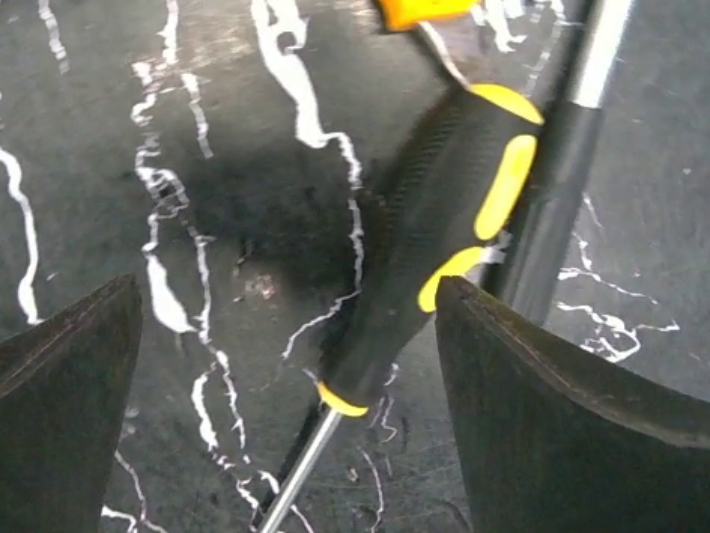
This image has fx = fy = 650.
Question: If the hand keeps moving straight where it points, how far until the fingertips are level with the black-and-yellow screwdriver @ 439,232? No need to be exact.
Answer: 23 mm

Question: In the direction the fingers point, how far is the steel shaft @ 588,95 ahead of the jaws?
[a] 27 mm [b] 54 mm
Answer: b

Question: hand lined up w/ the black-and-yellow screwdriver @ 439,232 to within 30 mm?
[a] No [b] Yes
Answer: a

